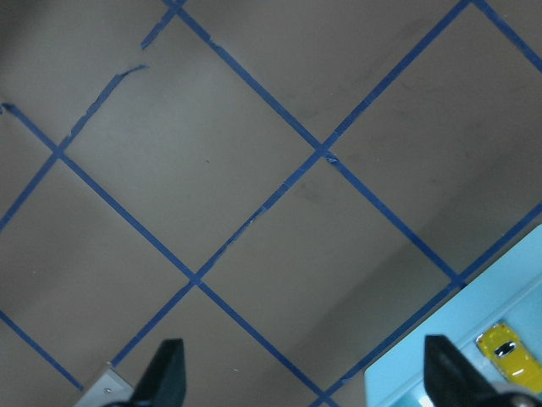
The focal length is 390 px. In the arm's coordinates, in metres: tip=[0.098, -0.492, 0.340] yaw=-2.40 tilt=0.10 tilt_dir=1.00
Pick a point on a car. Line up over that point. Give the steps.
Car: pixel (500, 343)
Spot straight below the gripper: (308, 217)
Offset right in the picture ≈ 0.232 m
Offset up in the picture ≈ -0.150 m
Picture right, in the arm's axes = (cos(yaw), sin(yaw)) = (cos(-2.40), sin(-2.40)) = (-0.737, -0.675)
Picture up, in the arm's axes = (-sin(yaw), cos(yaw)) = (0.675, -0.737)
Move = offset right × picture right + offset up × picture up = 0.232 × (-0.737, -0.675) + (-0.150) × (0.675, -0.737) = (-0.272, -0.046) m
Target = tip + move = (0.098, -0.492) + (-0.272, -0.046) = (-0.174, -0.538) m
Length of the move = √((-0.272)² + (-0.046)²) = 0.276 m
Lined up to begin with (within 0.02 m)? 0.276 ≥ 0.02, so no
